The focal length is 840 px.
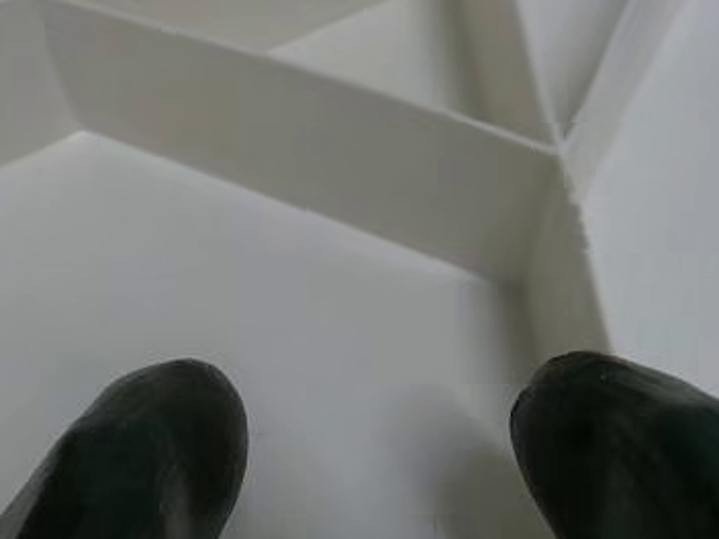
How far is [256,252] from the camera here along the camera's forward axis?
154mm

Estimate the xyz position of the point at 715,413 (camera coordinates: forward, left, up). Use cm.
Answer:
(7.3, -3.1, -1.3)

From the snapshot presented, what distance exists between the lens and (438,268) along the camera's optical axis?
148mm

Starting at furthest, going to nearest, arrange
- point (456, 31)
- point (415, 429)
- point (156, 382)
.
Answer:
point (456, 31) → point (415, 429) → point (156, 382)

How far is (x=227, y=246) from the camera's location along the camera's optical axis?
15.6 centimetres

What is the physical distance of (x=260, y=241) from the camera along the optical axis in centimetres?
15.6

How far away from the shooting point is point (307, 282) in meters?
0.148

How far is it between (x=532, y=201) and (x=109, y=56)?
0.085 m

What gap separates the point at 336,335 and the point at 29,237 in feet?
0.220

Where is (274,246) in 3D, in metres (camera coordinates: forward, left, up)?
(0.155, 0.016, 0.004)

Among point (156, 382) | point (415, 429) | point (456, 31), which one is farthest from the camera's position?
point (456, 31)

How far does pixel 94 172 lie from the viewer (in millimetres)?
169

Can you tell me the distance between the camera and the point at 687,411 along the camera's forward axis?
7.3 centimetres

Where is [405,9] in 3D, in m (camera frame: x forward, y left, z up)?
(0.191, -0.010, 0.058)

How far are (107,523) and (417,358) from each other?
77mm

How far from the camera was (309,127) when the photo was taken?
0.148 meters

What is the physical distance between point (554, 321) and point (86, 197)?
9.5cm

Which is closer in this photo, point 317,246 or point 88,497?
point 88,497

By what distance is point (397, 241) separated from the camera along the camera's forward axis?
0.152 meters

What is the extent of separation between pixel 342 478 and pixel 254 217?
6.0cm

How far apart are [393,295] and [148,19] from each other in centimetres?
7.1

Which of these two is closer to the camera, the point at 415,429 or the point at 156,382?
the point at 156,382

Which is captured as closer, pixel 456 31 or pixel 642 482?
pixel 642 482
